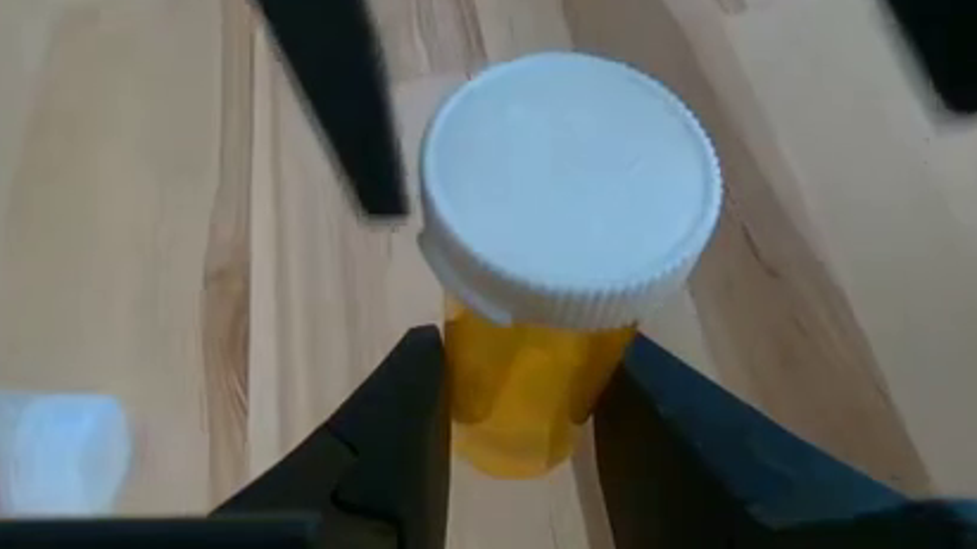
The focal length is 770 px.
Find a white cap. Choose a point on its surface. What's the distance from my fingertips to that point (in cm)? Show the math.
Where the fingertips would meet: at (526, 357), depth ≈ 10.9 cm
White cap: at (569, 167), depth ≈ 7.0 cm
Forward = object depth - fingertip depth = 7.0 - 10.9 = -3.9 cm
Right of the fingertips ≈ 0.0 cm
Down from the fingertips ≈ -2.4 cm
Distance = √(forward² + right² + down²) = √((-3.9)² + 0.0² + (-2.4)²) = 4.6 cm
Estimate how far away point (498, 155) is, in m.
0.070
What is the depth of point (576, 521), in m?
0.197
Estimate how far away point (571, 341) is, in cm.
7.3
